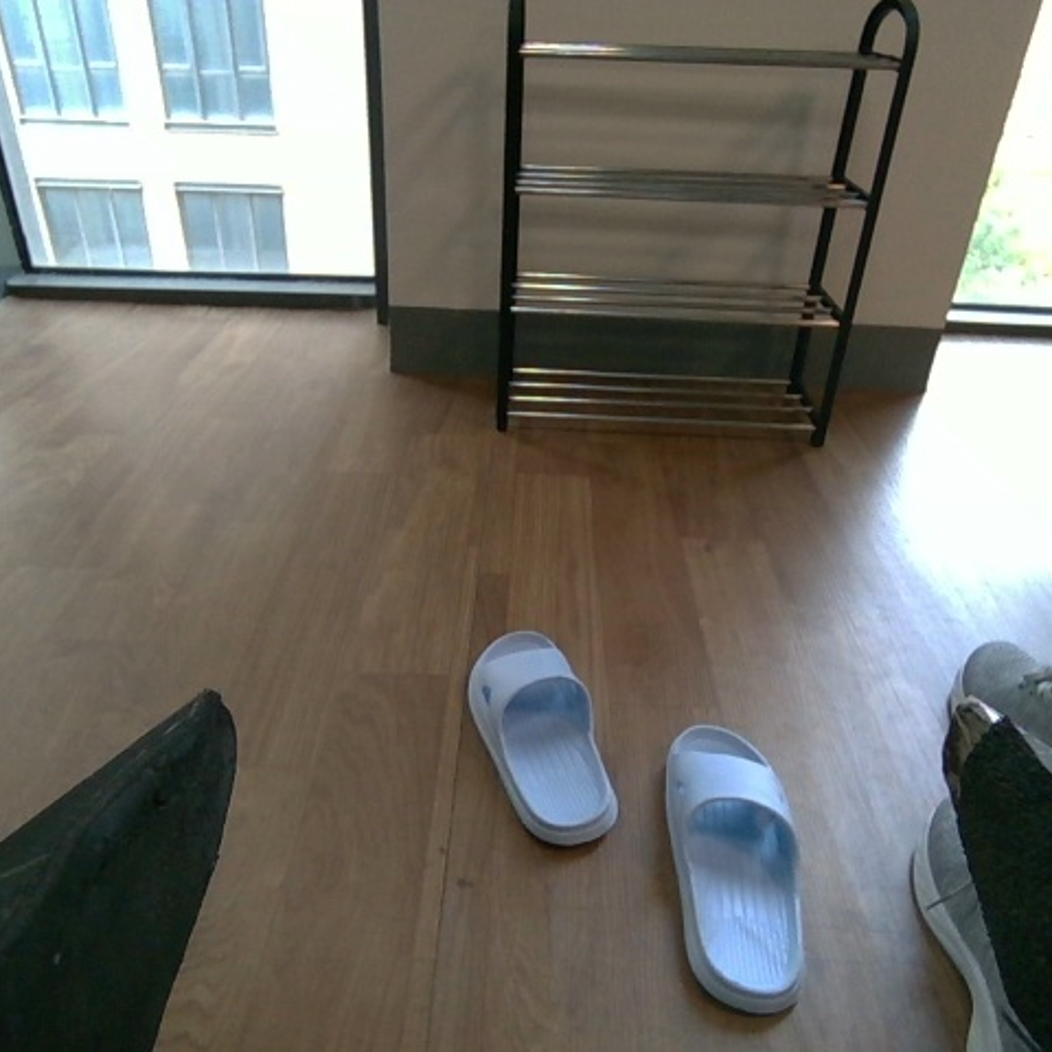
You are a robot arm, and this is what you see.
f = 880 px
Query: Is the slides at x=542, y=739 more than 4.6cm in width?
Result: yes
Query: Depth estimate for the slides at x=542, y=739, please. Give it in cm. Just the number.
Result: 76.1
